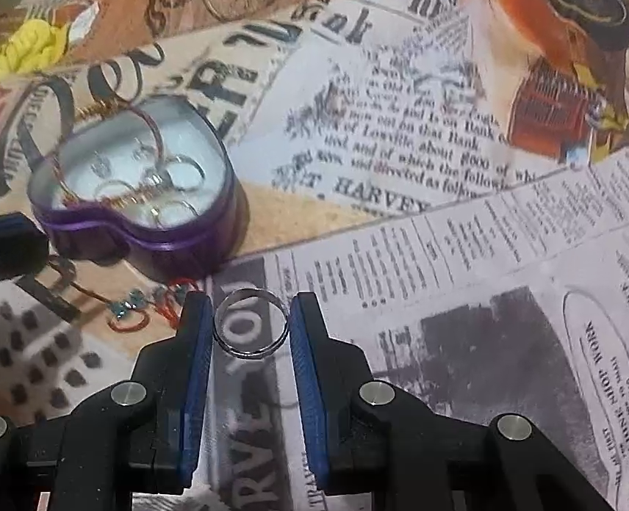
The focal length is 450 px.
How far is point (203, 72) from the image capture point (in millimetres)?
265

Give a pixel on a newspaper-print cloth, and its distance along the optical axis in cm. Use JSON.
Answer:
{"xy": [479, 225], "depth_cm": 20.5}

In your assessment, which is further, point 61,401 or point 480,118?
point 480,118

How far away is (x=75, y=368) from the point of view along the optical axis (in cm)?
16.2

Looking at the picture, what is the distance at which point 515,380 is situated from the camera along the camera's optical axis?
159 mm

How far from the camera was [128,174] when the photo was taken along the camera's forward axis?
0.20 m

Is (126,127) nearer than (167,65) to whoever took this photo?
Yes

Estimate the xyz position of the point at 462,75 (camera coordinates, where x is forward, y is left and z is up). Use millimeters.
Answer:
(259, -96, 108)

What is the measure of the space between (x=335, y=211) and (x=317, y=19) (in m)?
0.18

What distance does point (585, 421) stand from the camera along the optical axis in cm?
14.4

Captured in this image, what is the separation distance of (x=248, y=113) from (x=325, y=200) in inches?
3.29

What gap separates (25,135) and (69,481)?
0.30 m

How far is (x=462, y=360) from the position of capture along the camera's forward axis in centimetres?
16.7

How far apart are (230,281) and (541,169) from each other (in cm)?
17.2

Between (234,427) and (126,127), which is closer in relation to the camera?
(234,427)

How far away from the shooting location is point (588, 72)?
1.299 feet

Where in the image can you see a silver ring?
(251, 324)

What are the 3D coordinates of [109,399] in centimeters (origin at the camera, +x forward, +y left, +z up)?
(7.4, 3.6, -2.8)

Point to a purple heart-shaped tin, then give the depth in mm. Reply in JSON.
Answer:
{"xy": [148, 244], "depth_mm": 174}

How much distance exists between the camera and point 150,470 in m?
0.07
